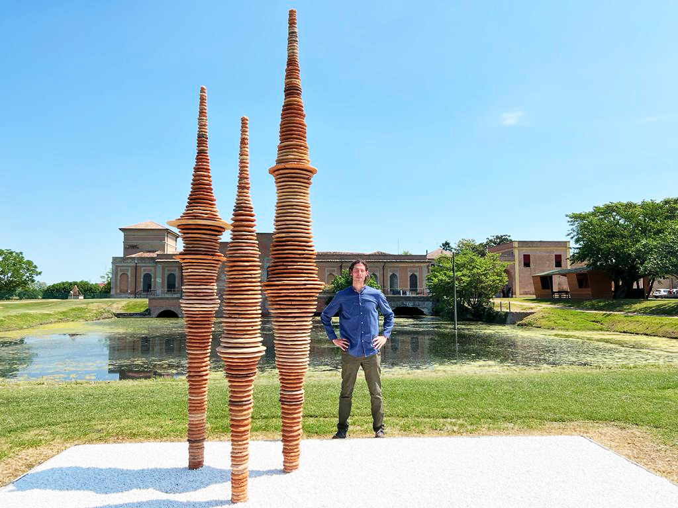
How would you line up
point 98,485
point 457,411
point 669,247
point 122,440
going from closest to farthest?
point 98,485 < point 122,440 < point 457,411 < point 669,247

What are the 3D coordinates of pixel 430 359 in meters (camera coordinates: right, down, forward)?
(3.18, 3.67, 15.49)

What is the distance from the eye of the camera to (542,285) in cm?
4450

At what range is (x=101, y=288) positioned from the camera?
57.9 m

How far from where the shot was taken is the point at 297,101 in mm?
4422

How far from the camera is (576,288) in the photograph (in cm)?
3834

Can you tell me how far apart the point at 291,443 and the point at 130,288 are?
49190 mm

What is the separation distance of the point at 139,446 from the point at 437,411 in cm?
371

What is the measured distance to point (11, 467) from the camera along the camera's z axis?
4.36m

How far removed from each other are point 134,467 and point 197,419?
73 centimetres

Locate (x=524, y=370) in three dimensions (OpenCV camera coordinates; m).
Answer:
(5.11, 3.20, 12.28)

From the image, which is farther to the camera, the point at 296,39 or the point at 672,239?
the point at 672,239

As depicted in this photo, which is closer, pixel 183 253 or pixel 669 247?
pixel 183 253

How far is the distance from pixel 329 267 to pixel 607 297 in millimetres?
25629

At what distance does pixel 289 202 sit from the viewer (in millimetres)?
4227

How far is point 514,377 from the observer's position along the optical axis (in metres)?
9.38

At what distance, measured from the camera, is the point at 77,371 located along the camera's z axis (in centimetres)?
1334

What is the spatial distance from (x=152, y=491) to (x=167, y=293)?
146 feet

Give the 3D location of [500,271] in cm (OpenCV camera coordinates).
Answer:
(1234, 134, 3416)

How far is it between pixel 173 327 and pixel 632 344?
81.8 ft

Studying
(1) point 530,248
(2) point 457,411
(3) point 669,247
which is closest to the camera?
(2) point 457,411

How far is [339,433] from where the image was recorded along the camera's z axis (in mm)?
5074

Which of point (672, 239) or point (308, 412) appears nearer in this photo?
point (308, 412)
